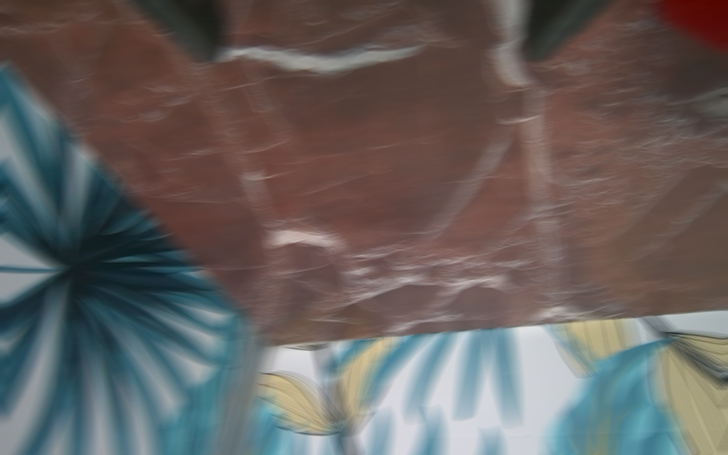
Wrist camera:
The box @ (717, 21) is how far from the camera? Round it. 12 centimetres
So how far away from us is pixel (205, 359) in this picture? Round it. 41 centimetres
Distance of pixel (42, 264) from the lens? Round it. 26 centimetres
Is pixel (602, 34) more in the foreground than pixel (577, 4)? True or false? false
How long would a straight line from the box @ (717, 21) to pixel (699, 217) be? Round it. 20 centimetres
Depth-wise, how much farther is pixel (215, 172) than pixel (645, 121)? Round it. 5 centimetres
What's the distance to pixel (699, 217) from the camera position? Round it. 25 centimetres
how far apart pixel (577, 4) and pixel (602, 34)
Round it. 14 centimetres
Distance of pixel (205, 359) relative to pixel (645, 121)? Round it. 49 centimetres
